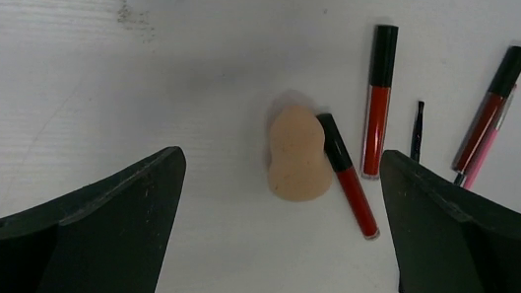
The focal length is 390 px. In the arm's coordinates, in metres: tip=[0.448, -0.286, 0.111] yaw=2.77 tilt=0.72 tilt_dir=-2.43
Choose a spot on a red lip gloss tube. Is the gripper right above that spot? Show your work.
Red lip gloss tube: at (384, 48)
Where the gripper would land: (231, 105)
Gap right in the image ≈ 0.094 m
Gap up in the image ≈ 0.031 m
Image right, in the arm's axes = (cos(yaw), sin(yaw)) = (cos(2.77), sin(2.77)) = (-0.932, 0.363)
Image up, in the arm's axes = (-sin(yaw), cos(yaw)) = (-0.363, -0.932)
Move = gap right · image right + gap up · image up = 0.094 · (-0.932, 0.363) + 0.031 · (-0.363, -0.932) = (-0.099, 0.005) m
New position = tip + move = (0.448, -0.286) + (-0.099, 0.005) = (0.349, -0.281) m
Distance to move = √((-0.099)² + 0.005²) = 0.099 m
Lined up (within 0.02 m)? 0.099 ≥ 0.02, so no
